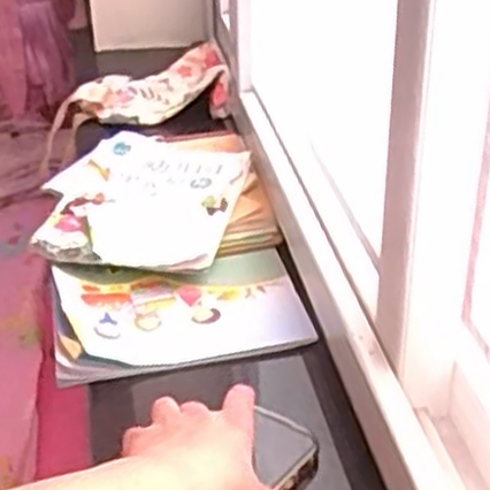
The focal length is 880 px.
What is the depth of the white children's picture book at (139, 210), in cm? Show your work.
Edge pixels: (42, 186), (244, 186)
True size ~ 20.7 cm
Size in pixels = 244 - 42 = 202 px
Depth = focal length * true size / size in pixels = 880 * 20.7 / 202 = 90.2 cm
